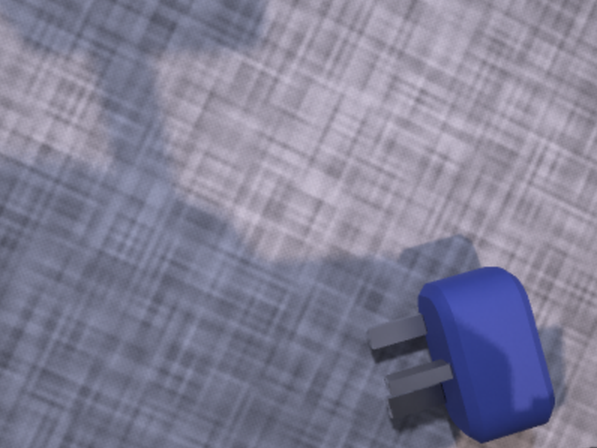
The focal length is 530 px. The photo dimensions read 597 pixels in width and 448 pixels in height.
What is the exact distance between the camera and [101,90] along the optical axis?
0.566 ft

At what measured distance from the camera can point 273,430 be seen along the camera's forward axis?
164 millimetres

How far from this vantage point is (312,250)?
0.168m

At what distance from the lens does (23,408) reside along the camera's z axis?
0.542ft

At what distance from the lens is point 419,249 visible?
6.61 inches

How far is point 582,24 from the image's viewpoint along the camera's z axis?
0.173m

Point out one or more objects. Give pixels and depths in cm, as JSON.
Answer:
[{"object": "plug", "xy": [474, 355], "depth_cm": 13.2}]

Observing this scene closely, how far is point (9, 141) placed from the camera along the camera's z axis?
0.563 feet

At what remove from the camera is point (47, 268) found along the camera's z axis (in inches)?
6.63
